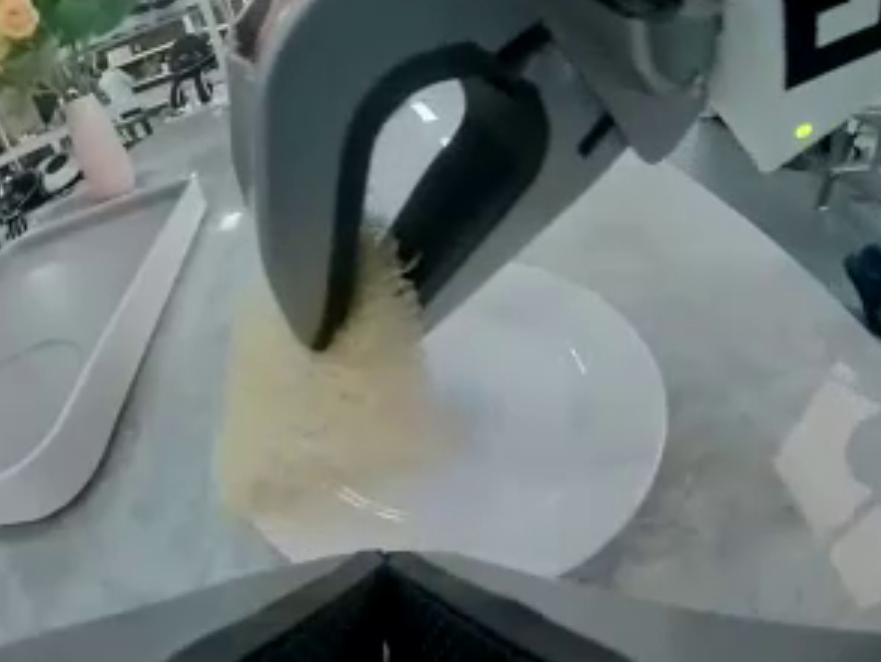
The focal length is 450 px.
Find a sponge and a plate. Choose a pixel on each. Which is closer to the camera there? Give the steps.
Sponge: pixel (352, 414), depth ≈ 12.9 cm
Plate: pixel (549, 387), depth ≈ 15.1 cm
Depths: 12.9 < 15.1
Closer to the camera: sponge
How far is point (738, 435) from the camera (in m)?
0.125
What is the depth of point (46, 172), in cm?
236.3
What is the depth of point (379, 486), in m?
0.136
